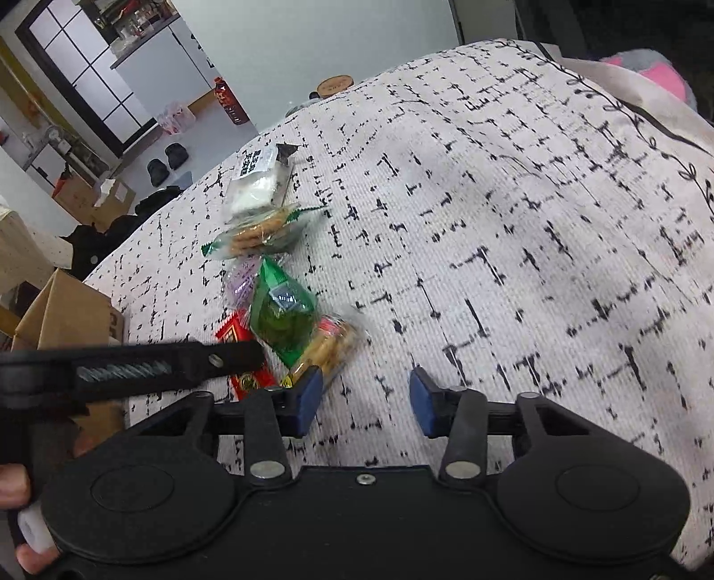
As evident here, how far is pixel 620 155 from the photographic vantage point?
15.5 cm

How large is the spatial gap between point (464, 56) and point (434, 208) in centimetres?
22.2

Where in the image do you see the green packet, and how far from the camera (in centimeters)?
[280,312], 17.3 centimeters

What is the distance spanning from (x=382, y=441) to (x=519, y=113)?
24.9 cm

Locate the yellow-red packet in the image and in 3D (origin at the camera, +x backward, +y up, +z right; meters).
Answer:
(330, 343), at (-0.172, -0.026, -0.018)

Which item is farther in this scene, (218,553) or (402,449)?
(402,449)

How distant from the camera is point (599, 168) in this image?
6.56 inches

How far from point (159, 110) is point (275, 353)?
2.563 meters

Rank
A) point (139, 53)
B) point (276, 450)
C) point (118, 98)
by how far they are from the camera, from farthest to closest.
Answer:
point (118, 98) > point (139, 53) > point (276, 450)

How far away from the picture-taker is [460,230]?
18.9 cm

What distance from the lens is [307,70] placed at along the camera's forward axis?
1059mm

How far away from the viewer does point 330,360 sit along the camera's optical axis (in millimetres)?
172

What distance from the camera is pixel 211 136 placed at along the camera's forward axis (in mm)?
1553

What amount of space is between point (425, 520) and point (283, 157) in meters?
0.283

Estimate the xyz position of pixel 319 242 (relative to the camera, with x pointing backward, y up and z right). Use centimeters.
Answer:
(-23.0, 3.6, -3.2)

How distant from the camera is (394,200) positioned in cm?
22.0

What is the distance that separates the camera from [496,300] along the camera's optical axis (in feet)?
0.542

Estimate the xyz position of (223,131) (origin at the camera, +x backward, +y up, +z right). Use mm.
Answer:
(-1523, 875, -766)
